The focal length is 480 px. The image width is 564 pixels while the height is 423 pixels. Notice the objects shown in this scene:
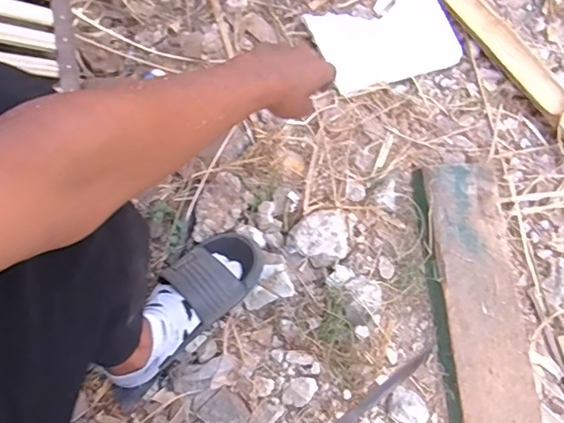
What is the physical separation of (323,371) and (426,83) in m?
0.515

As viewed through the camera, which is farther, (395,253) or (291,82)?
(395,253)

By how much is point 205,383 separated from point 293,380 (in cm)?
12.6

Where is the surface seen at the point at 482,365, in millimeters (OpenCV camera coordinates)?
(278, 213, 655)

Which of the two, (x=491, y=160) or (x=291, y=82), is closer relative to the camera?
(x=291, y=82)

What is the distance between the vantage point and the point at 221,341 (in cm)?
70.7

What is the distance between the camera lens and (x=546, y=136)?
811 mm

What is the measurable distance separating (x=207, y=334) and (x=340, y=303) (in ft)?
0.668

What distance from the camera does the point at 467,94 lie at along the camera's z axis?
2.716 ft

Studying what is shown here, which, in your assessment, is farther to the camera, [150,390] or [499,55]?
[499,55]

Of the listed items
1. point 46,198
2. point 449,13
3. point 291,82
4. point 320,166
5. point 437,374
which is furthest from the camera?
point 449,13

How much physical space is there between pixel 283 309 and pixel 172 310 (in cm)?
16.9

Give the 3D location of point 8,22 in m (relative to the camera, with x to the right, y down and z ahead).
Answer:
(-0.422, -0.291, 0.739)

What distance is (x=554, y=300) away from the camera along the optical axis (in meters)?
0.714

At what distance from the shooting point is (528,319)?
0.720 metres

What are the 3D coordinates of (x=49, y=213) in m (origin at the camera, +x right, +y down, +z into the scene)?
(-0.107, 0.001, 0.219)

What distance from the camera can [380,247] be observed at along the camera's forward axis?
0.732 metres

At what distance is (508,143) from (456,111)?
0.100 m

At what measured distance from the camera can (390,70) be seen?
2.721 ft

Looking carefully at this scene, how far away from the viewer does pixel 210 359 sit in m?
0.695

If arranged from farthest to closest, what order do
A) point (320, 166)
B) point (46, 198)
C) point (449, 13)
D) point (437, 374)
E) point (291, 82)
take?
1. point (449, 13)
2. point (320, 166)
3. point (437, 374)
4. point (291, 82)
5. point (46, 198)

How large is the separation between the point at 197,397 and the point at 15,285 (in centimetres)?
44.4

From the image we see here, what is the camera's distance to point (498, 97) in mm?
814
